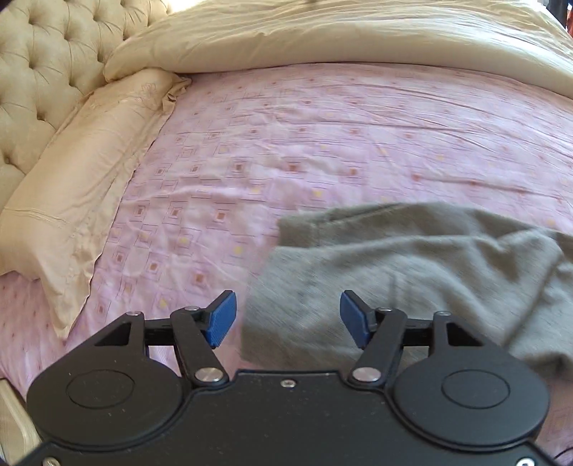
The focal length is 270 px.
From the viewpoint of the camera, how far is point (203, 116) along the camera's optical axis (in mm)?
495

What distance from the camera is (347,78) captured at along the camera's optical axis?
45.9 centimetres

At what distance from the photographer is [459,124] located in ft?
1.12

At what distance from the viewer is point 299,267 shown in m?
0.24

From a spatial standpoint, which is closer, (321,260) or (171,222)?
(321,260)

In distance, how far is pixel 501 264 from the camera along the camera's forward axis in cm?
21.1

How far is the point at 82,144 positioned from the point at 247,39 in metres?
0.44

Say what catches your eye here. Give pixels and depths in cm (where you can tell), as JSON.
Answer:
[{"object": "grey knit pants", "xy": [411, 272], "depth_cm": 21.7}, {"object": "tufted beige headboard", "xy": [47, 72]}]

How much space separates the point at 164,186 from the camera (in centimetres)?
40.5

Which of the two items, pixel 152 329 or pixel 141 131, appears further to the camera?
pixel 141 131

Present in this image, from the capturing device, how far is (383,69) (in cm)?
46.5

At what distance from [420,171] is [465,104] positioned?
0.23 metres

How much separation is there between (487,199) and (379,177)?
0.15 m

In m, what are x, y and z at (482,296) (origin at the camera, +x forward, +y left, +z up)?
(0.198, -0.183, -0.059)

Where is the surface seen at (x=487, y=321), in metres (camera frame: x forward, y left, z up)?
(0.181, -0.179, -0.078)

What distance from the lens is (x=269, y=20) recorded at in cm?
58.2

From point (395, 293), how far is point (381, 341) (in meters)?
0.15

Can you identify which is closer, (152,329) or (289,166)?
(152,329)
